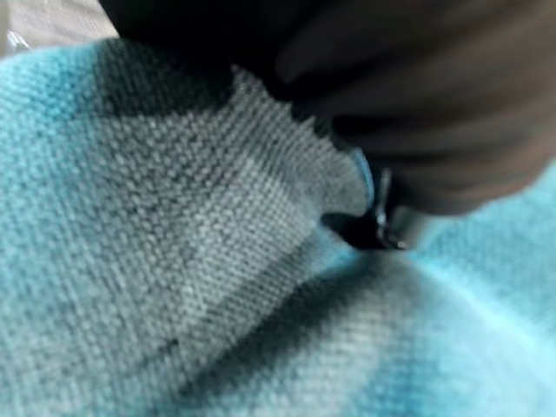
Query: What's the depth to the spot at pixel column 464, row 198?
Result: Around 7 cm
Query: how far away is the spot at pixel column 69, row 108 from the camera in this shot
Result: Around 6 cm
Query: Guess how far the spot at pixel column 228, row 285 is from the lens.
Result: Around 7 cm
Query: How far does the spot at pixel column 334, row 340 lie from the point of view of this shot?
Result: Around 7 cm
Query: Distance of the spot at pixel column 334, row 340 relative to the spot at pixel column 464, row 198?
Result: Around 5 cm
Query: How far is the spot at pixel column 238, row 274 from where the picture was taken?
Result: Around 7 cm
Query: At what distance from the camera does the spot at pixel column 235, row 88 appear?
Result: Around 7 cm
